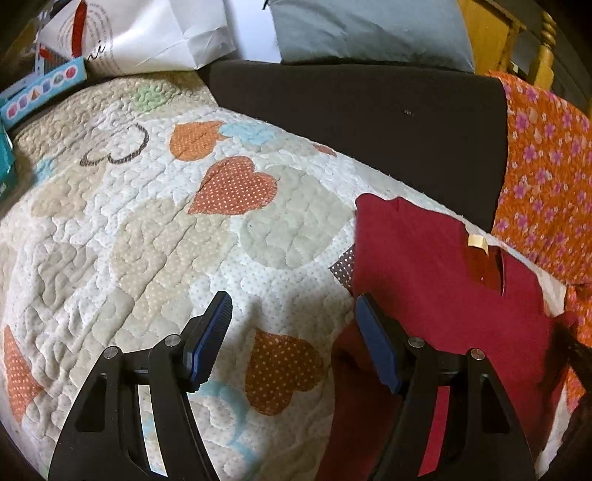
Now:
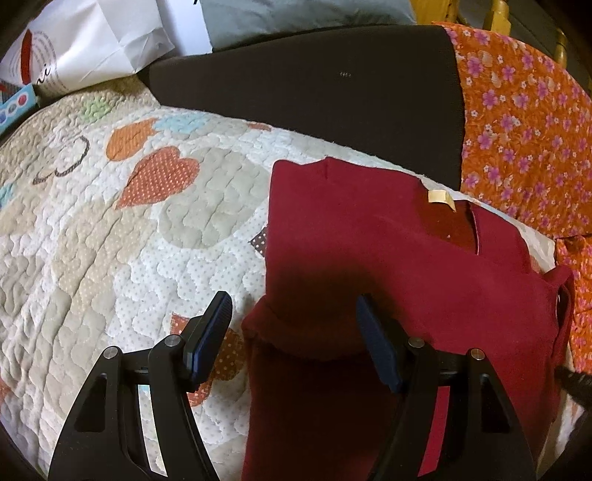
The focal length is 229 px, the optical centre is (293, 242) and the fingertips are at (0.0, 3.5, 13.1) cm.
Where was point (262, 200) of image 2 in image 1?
[339, 230]
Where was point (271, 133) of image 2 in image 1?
[337, 158]
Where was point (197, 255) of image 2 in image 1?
[282, 275]
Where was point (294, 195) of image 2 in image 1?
[376, 232]
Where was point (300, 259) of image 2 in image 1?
[381, 291]
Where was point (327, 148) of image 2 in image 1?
[387, 182]
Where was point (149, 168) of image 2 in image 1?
[223, 176]
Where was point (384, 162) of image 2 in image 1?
[432, 201]
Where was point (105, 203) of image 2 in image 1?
[175, 204]
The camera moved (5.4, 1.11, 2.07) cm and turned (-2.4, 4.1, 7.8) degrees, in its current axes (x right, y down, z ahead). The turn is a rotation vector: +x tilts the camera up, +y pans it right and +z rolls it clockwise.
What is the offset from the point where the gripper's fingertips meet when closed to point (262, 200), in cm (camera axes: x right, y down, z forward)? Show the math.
Match in image 1: (339, 230)
Lens distortion: small
With the camera's turn undone = (339, 230) rotated by (2.4, -4.1, -7.8) degrees = (320, 216)
Parallax in x = 320 - 262 = 58 px
Pixels from centre = 320 - 293 = 27 px
Depth = (focal length * move right - pixels from centre * move ahead) / parallax = (229 * 5.4 - 27 * 2.07) / 58 = (1236.6 - 55.89) / 58 = 1180.71 / 58 = 20.4 cm
Right of the camera = (x - centre x) * depth / focal length = (262 - 293) * 20.4 / 229 = -2.8 cm
Down from the camera = (y - centre y) * depth / focal length = (200 - 242) * 20.4 / 229 = -3.7 cm
From the fingertips = (right, down, depth) - fingertips = (-2.8, -3.7, 20.4) - (0.0, 3.5, 13.1) = (-2.8, -7.2, 7.3) cm
Is that point where the fingertips would close? no
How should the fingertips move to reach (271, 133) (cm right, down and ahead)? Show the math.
Match in image 1: (337, 158)
Lens distortion: too large to triangulate
Depth ≈ 28.8 cm
Right of the camera ≈ -3.0 cm
Down from the camera ≈ -15.1 cm
From the fingertips = (right, down, depth) - fingertips = (-3.0, -15.1, 28.8) - (0.0, 3.5, 13.1) = (-3.0, -18.6, 15.7) cm
Is that point where the fingertips would close? no
